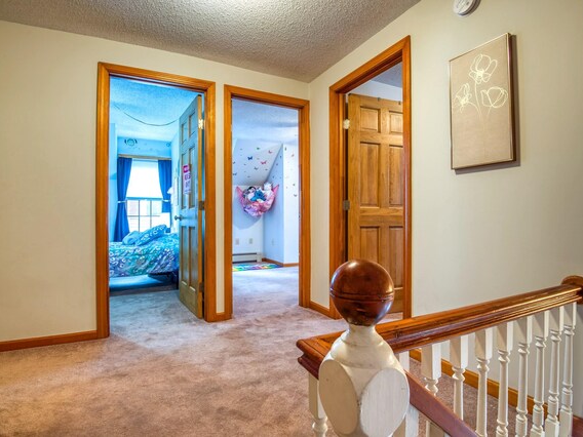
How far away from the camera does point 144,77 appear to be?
2.58 meters

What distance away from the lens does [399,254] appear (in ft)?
10.8

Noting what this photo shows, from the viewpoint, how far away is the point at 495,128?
1.68 m

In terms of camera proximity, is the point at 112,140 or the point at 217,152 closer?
the point at 217,152

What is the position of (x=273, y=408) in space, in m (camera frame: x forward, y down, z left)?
(1.55, 0.89, 0.09)

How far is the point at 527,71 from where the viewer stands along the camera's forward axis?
5.17 ft

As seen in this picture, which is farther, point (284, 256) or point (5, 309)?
point (284, 256)

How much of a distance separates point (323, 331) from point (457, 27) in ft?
7.20

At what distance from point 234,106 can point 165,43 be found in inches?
64.1

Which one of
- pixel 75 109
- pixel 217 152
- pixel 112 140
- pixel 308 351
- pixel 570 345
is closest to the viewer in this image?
pixel 308 351

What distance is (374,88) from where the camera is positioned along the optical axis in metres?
3.27

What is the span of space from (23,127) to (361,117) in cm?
269

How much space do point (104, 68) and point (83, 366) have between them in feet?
6.89

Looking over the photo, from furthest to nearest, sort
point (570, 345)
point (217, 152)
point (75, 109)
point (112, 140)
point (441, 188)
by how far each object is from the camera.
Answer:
point (112, 140)
point (217, 152)
point (75, 109)
point (441, 188)
point (570, 345)

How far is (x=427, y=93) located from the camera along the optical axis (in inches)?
82.0

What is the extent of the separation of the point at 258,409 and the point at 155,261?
2877 millimetres

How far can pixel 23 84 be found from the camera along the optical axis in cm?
224

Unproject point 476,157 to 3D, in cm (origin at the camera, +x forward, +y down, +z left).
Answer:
(176, -32, -96)

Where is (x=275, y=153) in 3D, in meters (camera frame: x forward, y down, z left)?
(6.56, -1.29, 0.32)

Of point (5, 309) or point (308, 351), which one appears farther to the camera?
point (5, 309)

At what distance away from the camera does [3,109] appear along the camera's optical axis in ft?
7.18

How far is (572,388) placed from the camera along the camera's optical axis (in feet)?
4.53

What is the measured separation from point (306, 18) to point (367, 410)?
7.98ft
